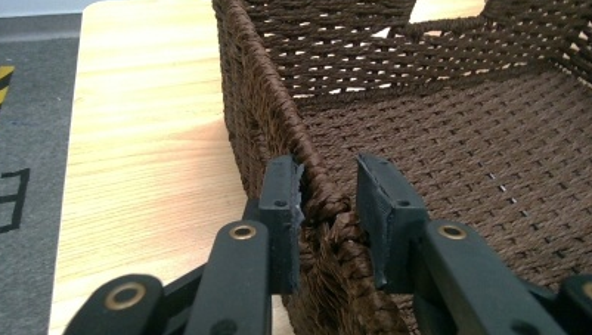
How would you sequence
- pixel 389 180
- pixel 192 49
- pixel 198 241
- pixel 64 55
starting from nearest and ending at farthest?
pixel 389 180 → pixel 198 241 → pixel 192 49 → pixel 64 55

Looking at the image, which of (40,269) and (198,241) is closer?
(198,241)

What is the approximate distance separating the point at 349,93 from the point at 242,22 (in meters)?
0.13

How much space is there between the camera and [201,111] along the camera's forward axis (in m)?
0.28

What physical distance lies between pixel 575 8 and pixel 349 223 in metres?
0.37

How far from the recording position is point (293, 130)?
0.338 feet

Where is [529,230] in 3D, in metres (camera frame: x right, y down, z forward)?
(0.160, 0.044, 0.220)

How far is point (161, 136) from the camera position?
0.25 m

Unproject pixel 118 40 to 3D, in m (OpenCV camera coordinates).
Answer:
(-0.181, -0.130, 0.323)

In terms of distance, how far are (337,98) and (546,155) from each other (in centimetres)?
17.7

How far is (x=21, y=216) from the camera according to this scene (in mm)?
834

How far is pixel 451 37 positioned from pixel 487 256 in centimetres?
26.3

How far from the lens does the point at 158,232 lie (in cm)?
20.6

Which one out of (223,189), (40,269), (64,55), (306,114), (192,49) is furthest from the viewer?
(64,55)

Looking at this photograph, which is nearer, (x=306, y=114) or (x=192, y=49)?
(x=306, y=114)

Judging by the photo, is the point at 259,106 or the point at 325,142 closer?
the point at 259,106

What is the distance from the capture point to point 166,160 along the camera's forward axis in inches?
9.50

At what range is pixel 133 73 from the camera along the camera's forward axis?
0.972 ft

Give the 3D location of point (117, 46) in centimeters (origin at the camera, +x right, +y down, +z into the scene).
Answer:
(-18.0, -12.2, 31.8)

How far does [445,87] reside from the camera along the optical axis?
0.30 meters

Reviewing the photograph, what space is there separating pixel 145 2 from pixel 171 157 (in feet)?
0.80

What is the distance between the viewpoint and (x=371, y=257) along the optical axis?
8.3cm

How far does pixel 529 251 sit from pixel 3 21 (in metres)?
1.83
